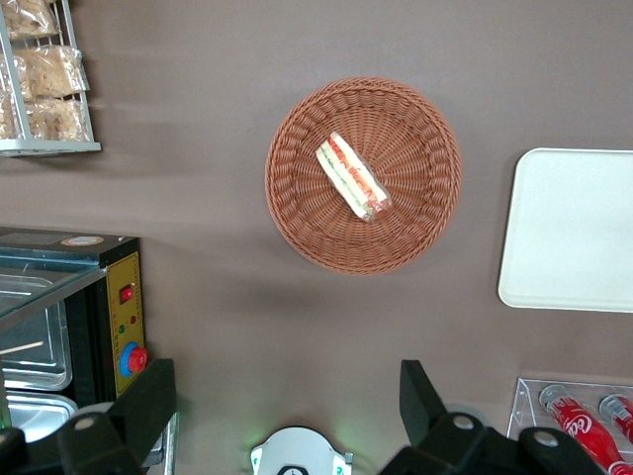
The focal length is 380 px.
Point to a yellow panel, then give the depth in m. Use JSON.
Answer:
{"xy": [124, 316], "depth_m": 0.637}

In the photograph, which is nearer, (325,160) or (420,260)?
(325,160)

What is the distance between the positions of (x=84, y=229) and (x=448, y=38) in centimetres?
68.5

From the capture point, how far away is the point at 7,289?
601mm

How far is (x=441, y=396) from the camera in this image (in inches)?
28.19

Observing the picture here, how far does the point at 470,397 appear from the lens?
2.338 feet

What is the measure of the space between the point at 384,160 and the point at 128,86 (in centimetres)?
43.1

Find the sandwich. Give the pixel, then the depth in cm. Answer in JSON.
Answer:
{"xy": [352, 178], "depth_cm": 53.1}

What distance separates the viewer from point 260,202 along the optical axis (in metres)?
0.650

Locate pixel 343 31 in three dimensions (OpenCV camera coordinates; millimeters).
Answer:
(37, -320, 577)

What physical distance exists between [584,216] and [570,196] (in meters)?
0.041

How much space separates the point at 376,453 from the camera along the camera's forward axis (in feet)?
2.486

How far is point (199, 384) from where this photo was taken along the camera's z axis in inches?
29.41

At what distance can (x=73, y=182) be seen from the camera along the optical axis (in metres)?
0.665

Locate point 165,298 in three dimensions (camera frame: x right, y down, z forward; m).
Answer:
(-0.283, 0.103, 0.706)

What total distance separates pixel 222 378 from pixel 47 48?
61.7 cm

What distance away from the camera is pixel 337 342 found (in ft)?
2.310

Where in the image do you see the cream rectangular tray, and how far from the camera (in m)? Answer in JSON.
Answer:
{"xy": [569, 227], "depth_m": 0.623}

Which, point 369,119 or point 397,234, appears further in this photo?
point 397,234

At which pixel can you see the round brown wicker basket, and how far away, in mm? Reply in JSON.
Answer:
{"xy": [415, 213], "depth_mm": 618}

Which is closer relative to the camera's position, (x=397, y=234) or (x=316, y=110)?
(x=316, y=110)
